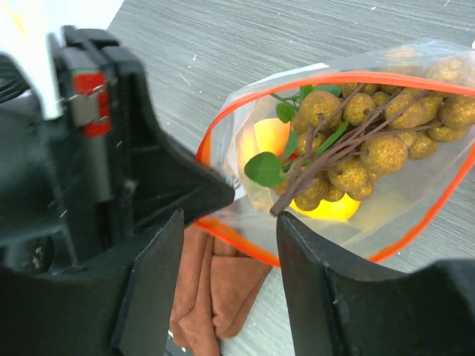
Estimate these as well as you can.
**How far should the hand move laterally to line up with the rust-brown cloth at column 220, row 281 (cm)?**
1.4 cm to the left

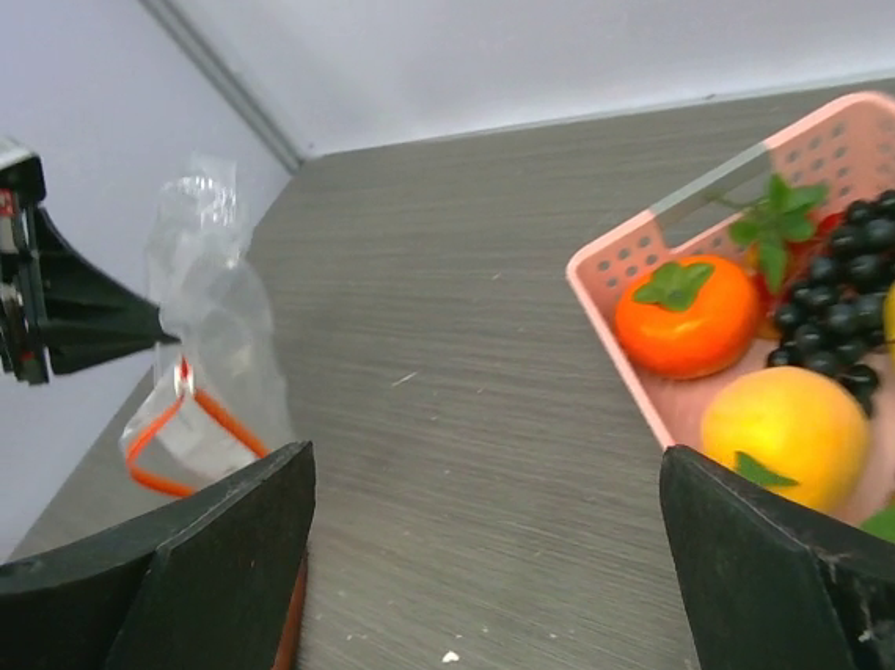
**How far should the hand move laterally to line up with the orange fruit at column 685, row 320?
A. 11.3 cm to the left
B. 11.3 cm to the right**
B

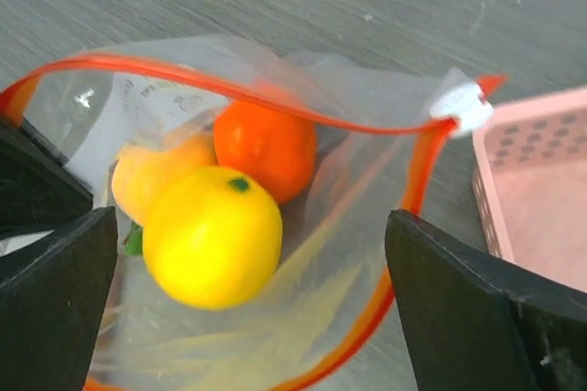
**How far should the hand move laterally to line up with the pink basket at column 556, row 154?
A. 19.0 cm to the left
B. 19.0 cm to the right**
B

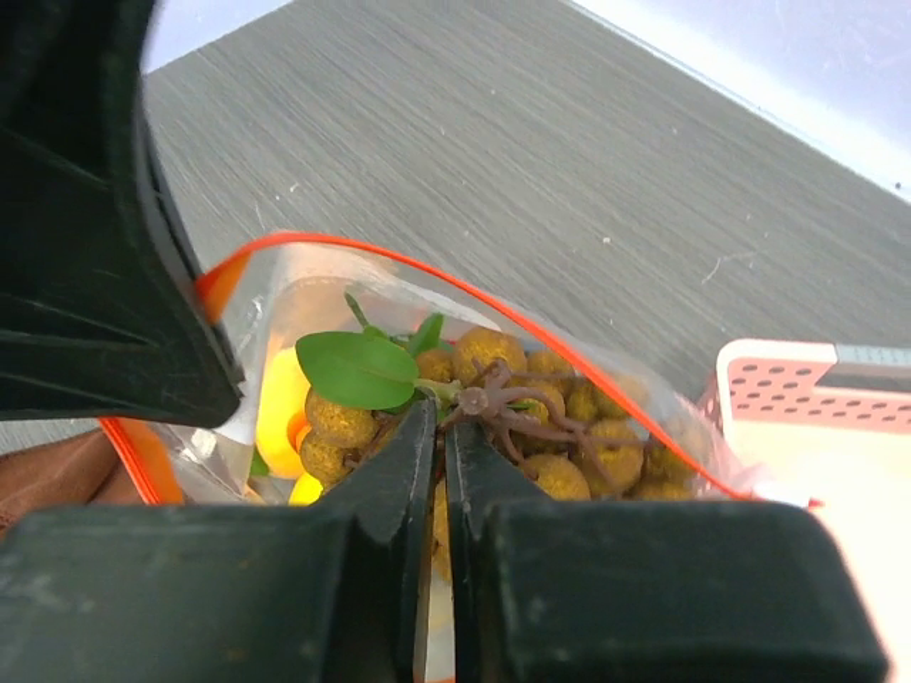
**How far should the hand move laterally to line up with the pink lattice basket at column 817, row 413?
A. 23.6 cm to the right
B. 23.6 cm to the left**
A

